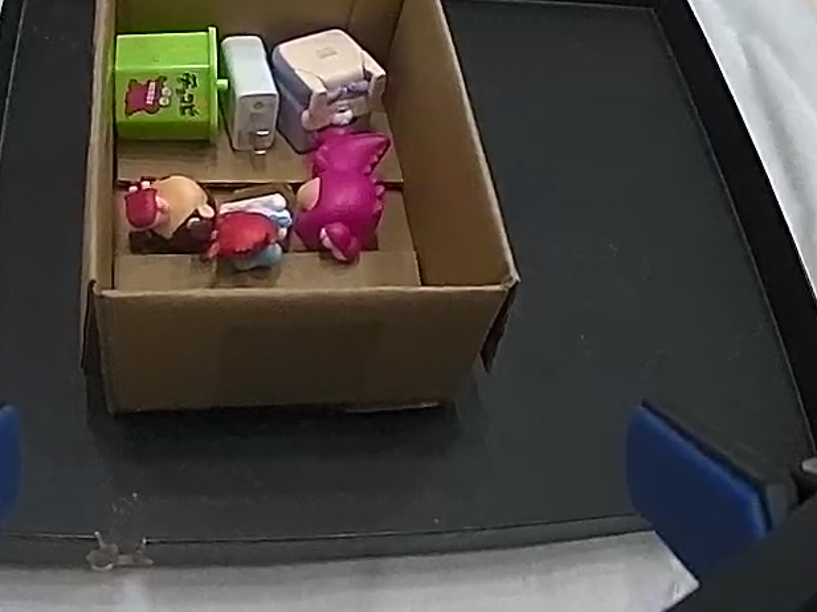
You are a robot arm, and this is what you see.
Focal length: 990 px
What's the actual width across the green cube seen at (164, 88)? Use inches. About 2.1 inches.
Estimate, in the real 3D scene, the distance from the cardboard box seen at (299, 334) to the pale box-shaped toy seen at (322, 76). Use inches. Around 6.2 inches, point to point.
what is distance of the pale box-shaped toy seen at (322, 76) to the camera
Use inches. That's 18.4 inches.
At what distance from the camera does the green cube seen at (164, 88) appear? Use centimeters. Depth: 45.3 centimeters.
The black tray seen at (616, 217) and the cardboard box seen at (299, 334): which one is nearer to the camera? The cardboard box is closer.
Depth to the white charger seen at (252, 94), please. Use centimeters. Looks like 46.4 centimeters.
